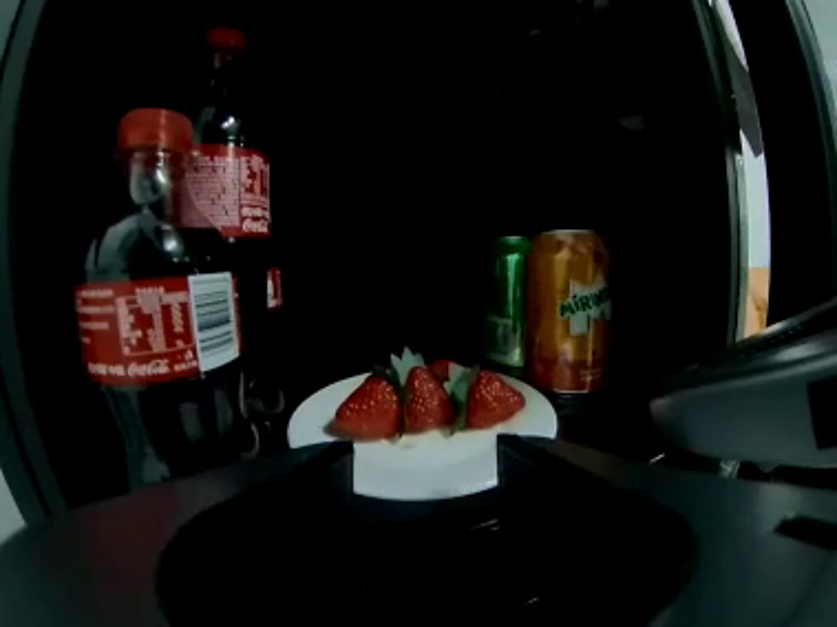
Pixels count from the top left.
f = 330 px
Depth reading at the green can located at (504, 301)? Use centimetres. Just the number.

26.1

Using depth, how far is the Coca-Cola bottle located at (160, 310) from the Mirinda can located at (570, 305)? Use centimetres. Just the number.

21.2

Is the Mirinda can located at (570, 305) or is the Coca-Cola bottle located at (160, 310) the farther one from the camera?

Mirinda can

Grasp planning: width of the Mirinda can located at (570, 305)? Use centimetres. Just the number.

5.7

